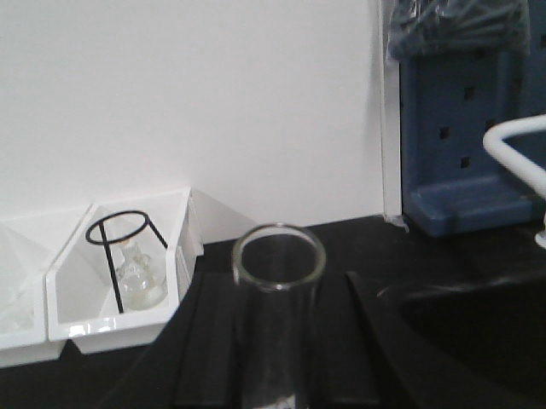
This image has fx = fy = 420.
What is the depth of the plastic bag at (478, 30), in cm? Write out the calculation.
True size ~ 17.1 cm
Edge pixels: (389, 30), (529, 30)
Size in pixels = 529 - 389 = 140 px
Distance = focal length * true size / size in pixels = 420 * 17.1 / 140 = 51.3 cm
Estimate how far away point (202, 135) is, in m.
0.639
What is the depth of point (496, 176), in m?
0.667
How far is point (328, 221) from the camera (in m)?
0.723
